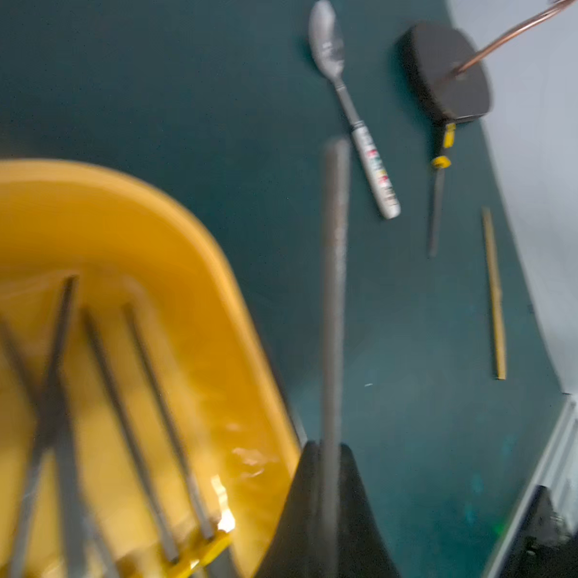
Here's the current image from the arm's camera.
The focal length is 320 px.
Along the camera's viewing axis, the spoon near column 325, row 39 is 28.2 centimetres out.
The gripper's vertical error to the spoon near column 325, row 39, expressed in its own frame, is 13.8 centimetres up.
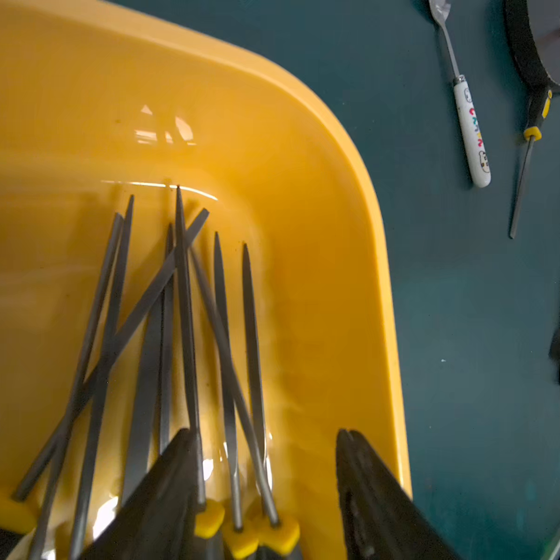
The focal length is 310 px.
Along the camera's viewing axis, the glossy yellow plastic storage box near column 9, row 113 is 8.6 centimetres out.
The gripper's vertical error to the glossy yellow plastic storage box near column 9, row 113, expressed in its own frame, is 8.6 centimetres up.
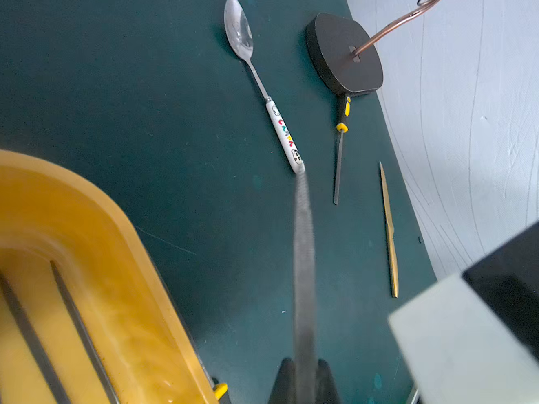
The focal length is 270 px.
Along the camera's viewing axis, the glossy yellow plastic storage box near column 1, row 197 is 11.5 centimetres out.
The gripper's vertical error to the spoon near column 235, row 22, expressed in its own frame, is 13.4 centimetres up.
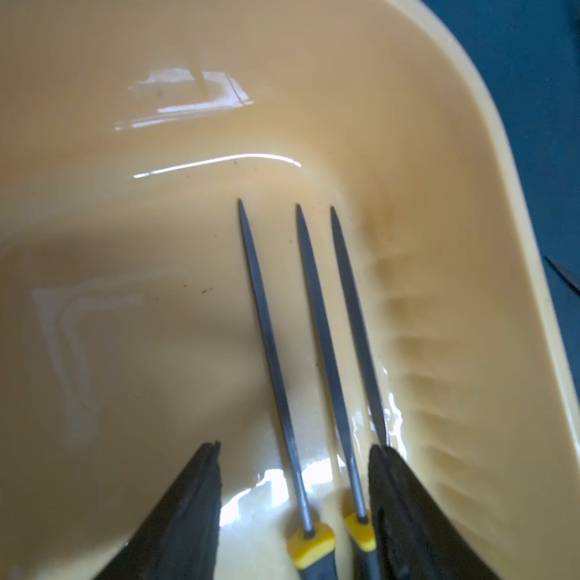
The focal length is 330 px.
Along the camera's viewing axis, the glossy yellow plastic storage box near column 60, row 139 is 9.6 centimetres out.
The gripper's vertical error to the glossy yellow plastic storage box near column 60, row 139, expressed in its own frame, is 8.0 centimetres up.
